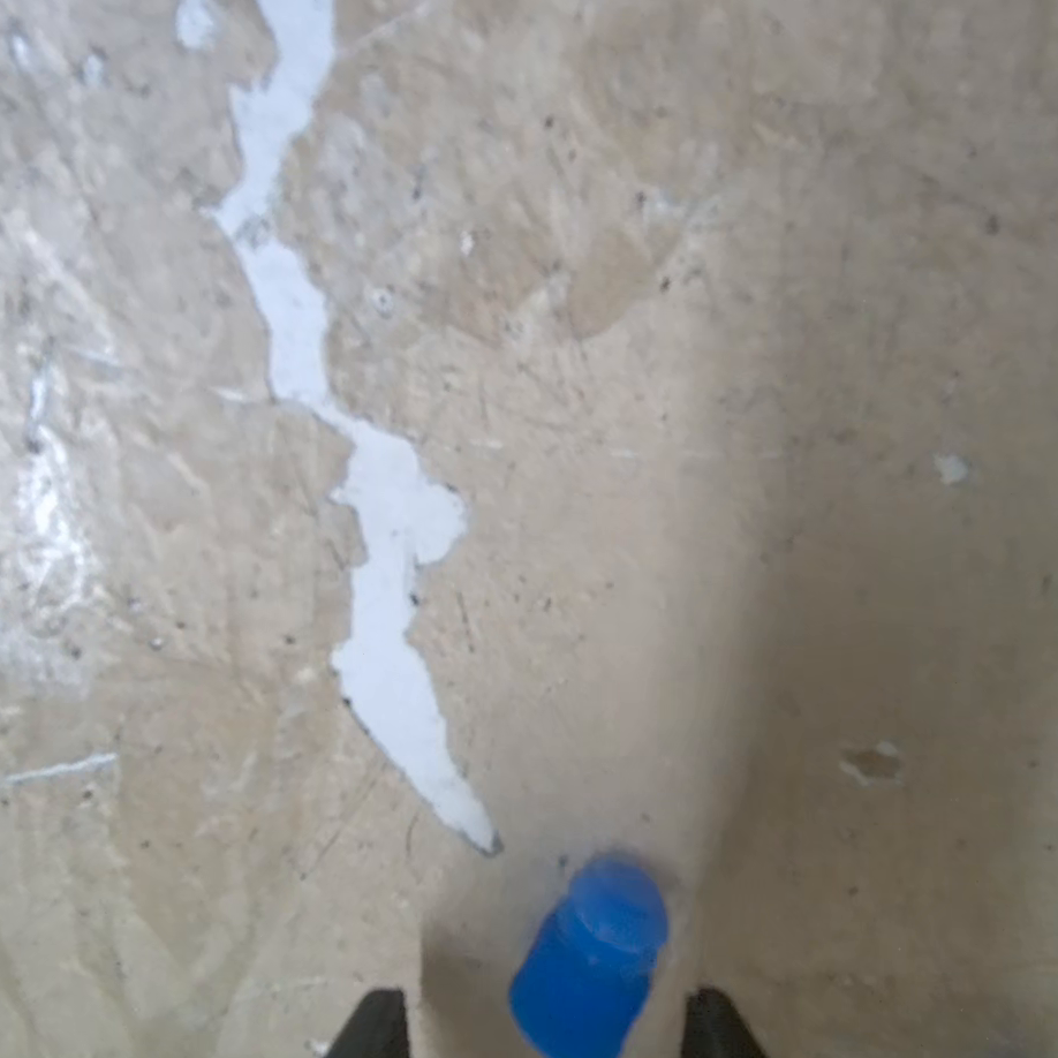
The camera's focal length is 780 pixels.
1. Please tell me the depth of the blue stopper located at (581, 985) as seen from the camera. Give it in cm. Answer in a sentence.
The blue stopper located at (581, 985) is at a depth of 9.6 cm.
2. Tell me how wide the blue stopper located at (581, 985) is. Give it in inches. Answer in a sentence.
The width across the blue stopper located at (581, 985) works out to 0.6 in.
